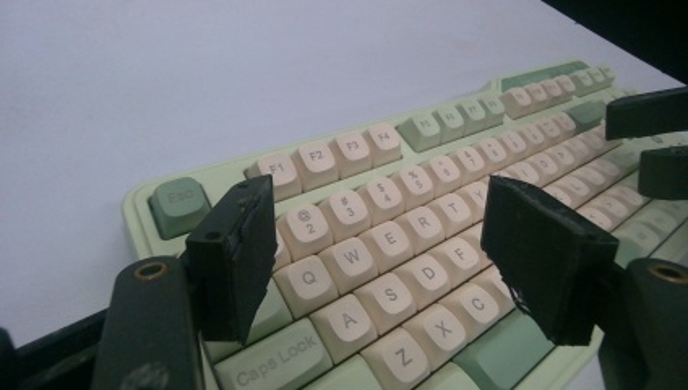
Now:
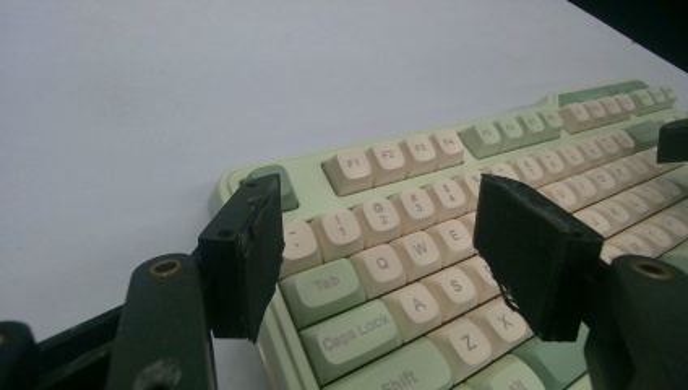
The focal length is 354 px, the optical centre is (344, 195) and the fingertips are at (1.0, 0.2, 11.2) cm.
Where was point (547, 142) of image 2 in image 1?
[490, 129]
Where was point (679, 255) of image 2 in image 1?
[635, 222]
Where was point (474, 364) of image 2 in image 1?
[409, 381]
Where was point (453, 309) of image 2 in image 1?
[389, 320]
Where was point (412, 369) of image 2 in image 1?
out of view
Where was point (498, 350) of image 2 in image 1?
[437, 361]
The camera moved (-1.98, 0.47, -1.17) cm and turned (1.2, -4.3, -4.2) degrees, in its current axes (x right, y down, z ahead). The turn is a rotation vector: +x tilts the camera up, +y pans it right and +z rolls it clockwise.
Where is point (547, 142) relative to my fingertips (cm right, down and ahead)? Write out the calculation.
Match in image 1: (490, 129)
Lens distortion: small, but there's too little parallax to triangulate reliably
Depth: about 21.5 cm
Right of the camera: about 12.5 cm
Down from the camera: about -3.3 cm
Offset = (right, down, depth) - fingertips = (12.5, -3.3, 21.5) - (1.0, 0.2, 11.2) = (11.5, -3.5, 10.3) cm
Between the fingers? no
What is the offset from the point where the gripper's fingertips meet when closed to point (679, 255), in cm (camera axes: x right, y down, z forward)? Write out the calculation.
Match in image 1: (635, 222)
Lens distortion: small
Without the rotation = (635, 222) rotated by (-1.2, 4.3, 4.2) degrees = (680, 255)
Disparity in x = 680 - 679 = 1 px, too small to triangulate
Depth: about 17.6 cm
Right of the camera = (x - centre x) * depth / focal length = (679 - 344) * 17.6 / 354 = 16.7 cm
Down from the camera = (y - centre y) * depth / focal length = (255 - 195) * 17.6 / 354 = 3.0 cm
Offset = (right, down, depth) - fingertips = (16.7, 3.0, 17.6) - (1.0, 0.2, 11.2) = (15.7, 2.8, 6.4) cm
Between the fingers? no
